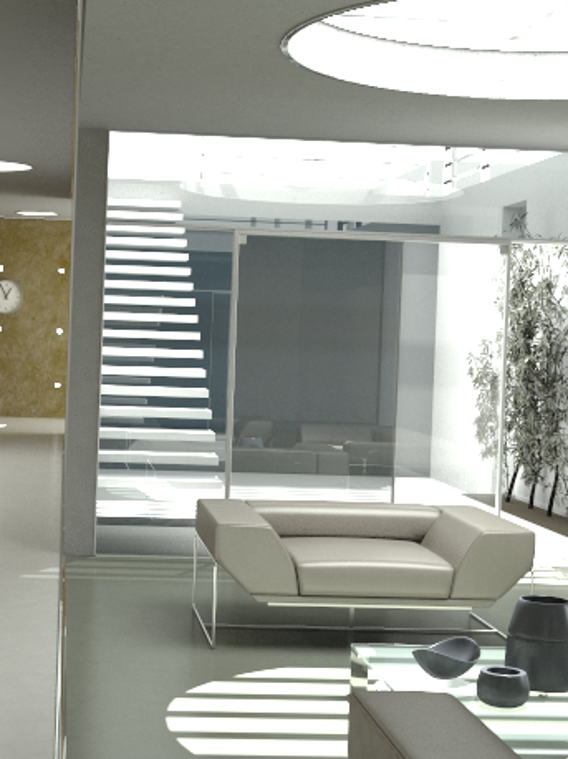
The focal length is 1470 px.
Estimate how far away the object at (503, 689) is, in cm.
496.2
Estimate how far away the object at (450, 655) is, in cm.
533.9
